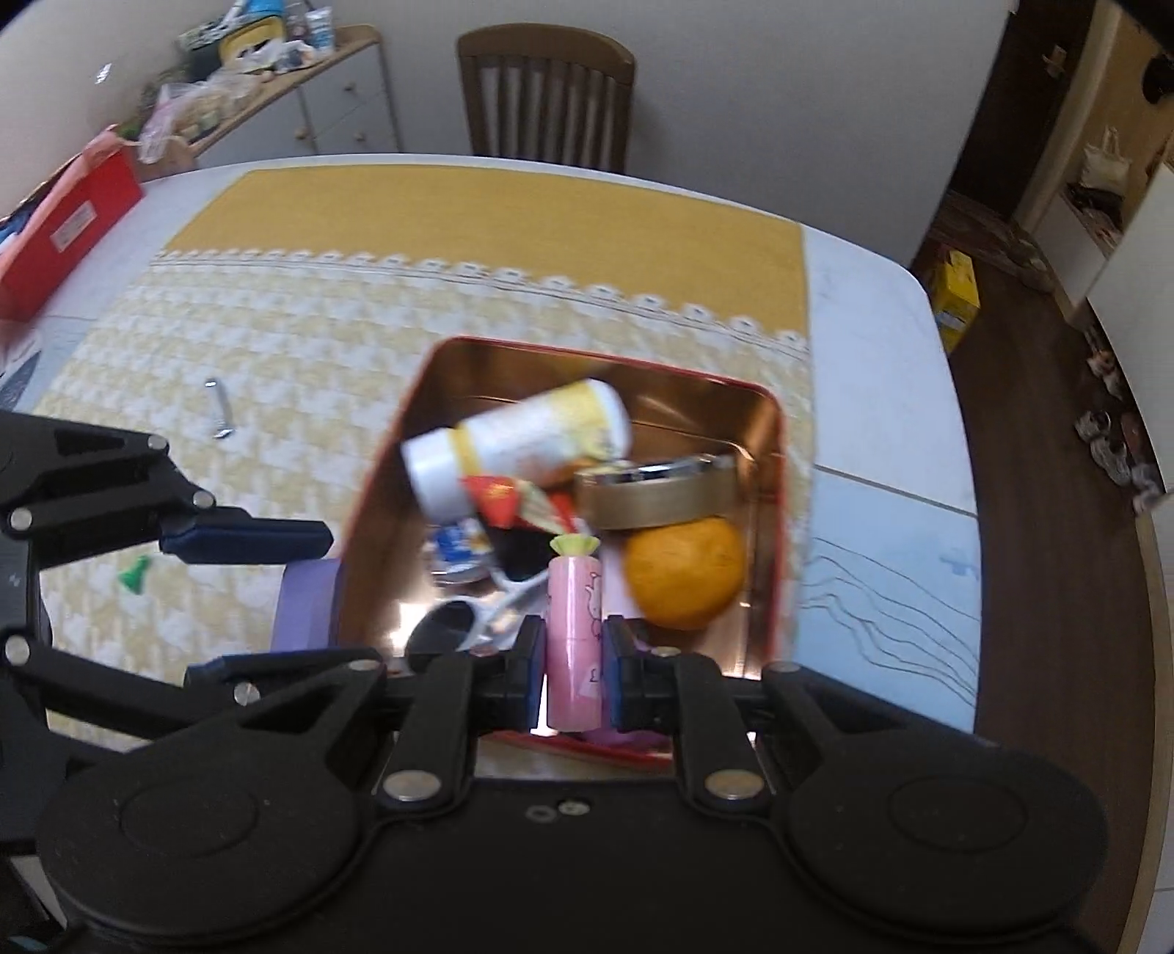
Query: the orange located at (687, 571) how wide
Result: around 4.7 centimeters
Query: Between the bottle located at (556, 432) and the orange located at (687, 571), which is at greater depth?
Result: the bottle
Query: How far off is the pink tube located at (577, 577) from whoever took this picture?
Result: around 14.1 centimeters
